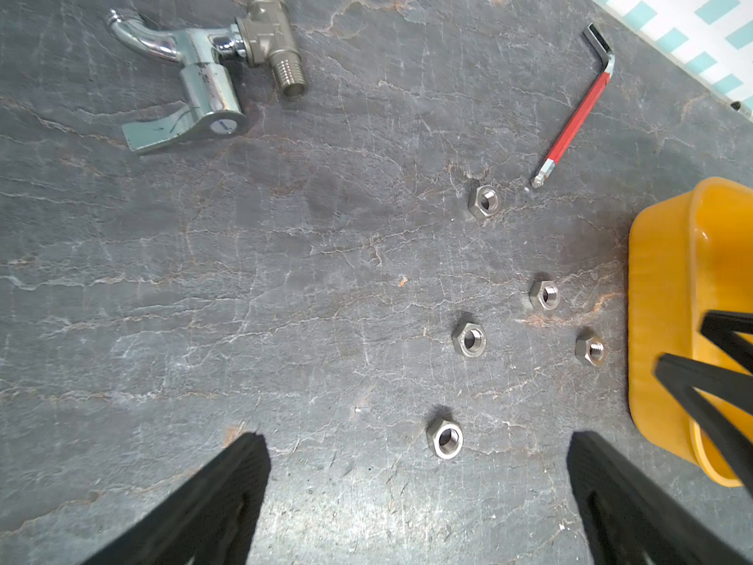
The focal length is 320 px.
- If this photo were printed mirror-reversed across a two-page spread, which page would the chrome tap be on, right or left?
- Right.
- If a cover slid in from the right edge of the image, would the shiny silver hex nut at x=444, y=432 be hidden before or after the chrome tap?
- Before.
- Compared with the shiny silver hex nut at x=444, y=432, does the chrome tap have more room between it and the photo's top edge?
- No.
